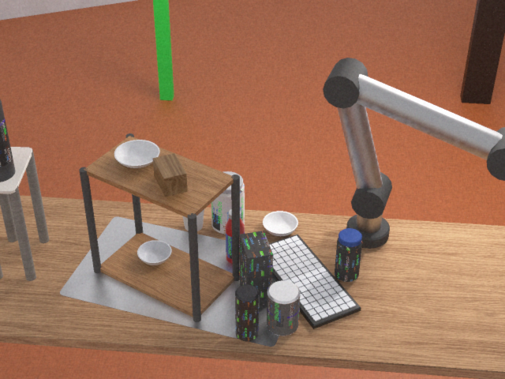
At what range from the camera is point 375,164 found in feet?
6.854

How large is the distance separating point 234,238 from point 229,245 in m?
0.104

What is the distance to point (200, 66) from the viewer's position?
4.639m

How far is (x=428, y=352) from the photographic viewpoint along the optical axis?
1917mm

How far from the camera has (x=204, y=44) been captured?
4.842 meters

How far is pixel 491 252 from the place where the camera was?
86.14 inches

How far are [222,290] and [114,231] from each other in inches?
14.50

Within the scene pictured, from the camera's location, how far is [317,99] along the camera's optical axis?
4.371 meters

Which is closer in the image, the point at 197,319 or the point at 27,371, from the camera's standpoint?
the point at 197,319

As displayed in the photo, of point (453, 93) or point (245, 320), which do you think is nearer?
point (245, 320)

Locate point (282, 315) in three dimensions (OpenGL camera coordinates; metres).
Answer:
(0.068, -0.281, -1.908)

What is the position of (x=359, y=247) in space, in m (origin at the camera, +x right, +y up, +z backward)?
(0.255, -0.138, -2.034)

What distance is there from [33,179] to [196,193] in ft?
1.535

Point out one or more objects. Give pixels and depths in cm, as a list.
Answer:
- bowl (136, 153): 198.0 cm
- keyboard (312, 282): 207.1 cm

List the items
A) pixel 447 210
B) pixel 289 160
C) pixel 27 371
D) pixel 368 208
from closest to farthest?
pixel 368 208
pixel 27 371
pixel 447 210
pixel 289 160

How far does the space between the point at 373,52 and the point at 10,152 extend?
10.388 ft

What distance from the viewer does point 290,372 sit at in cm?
294.1

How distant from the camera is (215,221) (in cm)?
222.1
